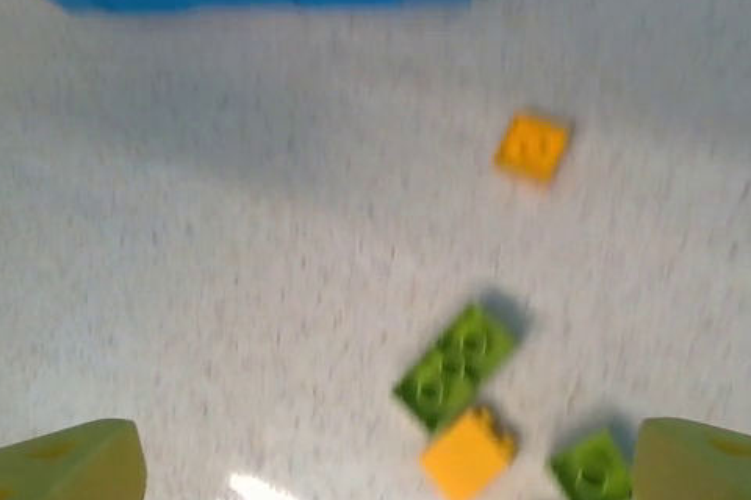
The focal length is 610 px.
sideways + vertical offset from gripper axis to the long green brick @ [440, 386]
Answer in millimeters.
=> Right 29mm and down 136mm.
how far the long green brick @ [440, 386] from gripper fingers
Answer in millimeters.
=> Approximately 219mm.
